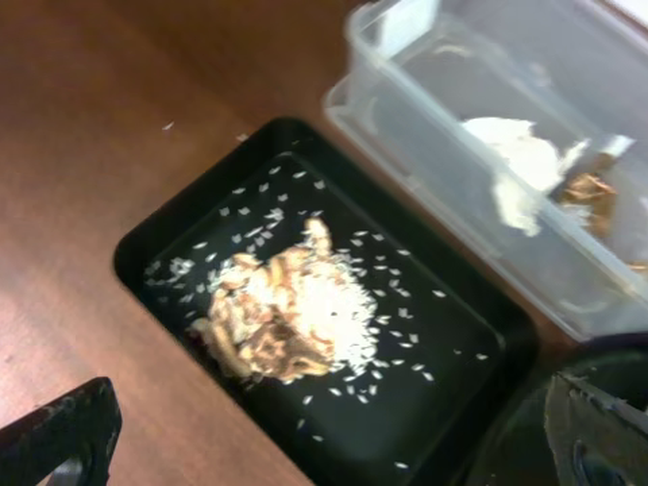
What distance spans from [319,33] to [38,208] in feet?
1.004

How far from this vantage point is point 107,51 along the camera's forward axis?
1.365ft

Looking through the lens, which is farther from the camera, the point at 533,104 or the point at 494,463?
the point at 533,104

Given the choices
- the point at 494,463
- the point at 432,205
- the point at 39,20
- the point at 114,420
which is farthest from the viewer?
the point at 39,20

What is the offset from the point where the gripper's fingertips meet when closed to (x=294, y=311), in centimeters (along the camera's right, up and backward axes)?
(-2.3, -1.8, -23.7)

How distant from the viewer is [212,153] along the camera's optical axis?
0.388 meters

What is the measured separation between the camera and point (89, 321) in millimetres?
328

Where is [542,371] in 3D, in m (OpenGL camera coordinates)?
(0.170, -0.101, -0.335)

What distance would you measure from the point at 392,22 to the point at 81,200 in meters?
0.296

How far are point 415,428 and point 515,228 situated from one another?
16.8 centimetres

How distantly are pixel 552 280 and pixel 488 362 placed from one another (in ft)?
0.279

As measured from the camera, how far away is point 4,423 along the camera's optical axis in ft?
0.988

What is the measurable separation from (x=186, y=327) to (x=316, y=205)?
5.62 inches

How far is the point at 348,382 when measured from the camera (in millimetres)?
328

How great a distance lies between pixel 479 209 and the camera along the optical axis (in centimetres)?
35.2

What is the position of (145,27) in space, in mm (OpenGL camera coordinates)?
(-174, 210, -430)

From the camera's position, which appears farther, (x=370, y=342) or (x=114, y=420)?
(x=370, y=342)

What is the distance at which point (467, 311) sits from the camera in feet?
1.167

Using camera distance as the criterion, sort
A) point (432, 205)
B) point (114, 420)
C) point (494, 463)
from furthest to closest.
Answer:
point (432, 205), point (494, 463), point (114, 420)

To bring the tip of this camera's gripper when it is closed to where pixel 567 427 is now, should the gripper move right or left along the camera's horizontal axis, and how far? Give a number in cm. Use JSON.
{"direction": "right", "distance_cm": 4.7}

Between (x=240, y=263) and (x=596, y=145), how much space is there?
35.8 cm

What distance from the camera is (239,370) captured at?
318 mm

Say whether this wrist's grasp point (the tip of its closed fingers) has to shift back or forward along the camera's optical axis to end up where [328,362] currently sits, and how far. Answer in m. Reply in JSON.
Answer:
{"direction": "forward", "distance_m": 0.233}

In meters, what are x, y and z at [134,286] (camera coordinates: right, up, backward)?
(-0.143, -0.033, -0.334)

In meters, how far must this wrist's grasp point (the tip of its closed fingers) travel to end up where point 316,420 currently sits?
0.242

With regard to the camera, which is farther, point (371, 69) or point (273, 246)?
point (273, 246)

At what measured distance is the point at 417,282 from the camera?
36.0 cm
